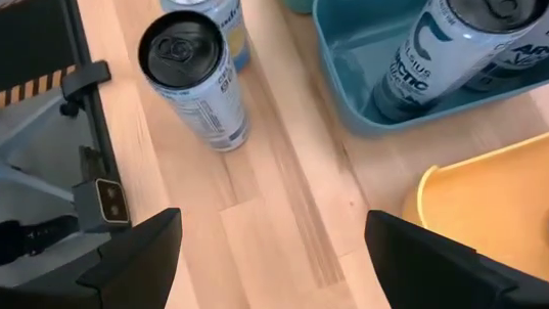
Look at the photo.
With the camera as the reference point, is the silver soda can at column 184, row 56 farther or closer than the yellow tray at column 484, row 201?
Closer

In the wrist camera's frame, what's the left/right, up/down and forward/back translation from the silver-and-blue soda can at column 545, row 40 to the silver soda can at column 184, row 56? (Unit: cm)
26cm to the left, then 2cm down, then 3cm back

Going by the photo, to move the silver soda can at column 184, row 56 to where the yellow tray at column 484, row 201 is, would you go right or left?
Right

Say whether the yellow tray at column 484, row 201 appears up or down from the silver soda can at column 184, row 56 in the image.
Down

